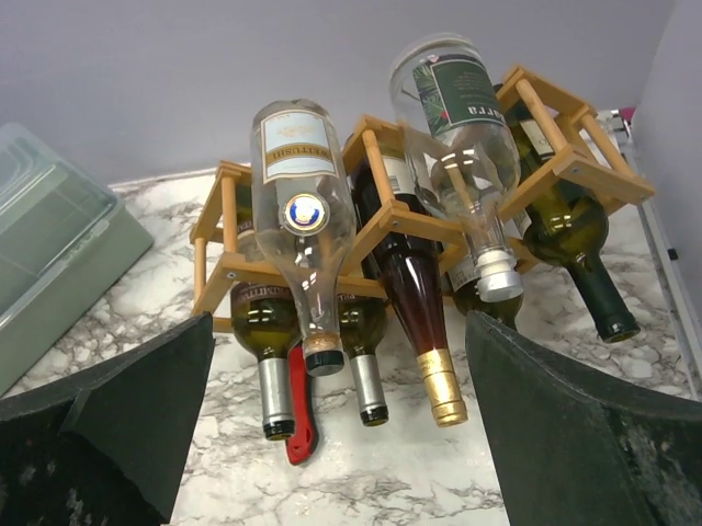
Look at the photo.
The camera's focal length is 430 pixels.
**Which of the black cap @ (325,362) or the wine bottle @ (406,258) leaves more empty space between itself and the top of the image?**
The black cap

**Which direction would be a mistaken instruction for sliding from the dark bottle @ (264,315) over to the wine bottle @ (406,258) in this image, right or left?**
Left

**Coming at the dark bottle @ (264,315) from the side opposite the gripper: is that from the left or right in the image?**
Left

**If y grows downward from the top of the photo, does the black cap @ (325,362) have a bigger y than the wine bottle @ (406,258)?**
Yes

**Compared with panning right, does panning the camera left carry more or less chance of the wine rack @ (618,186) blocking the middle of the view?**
Less

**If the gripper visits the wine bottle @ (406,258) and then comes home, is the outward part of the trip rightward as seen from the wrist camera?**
Yes

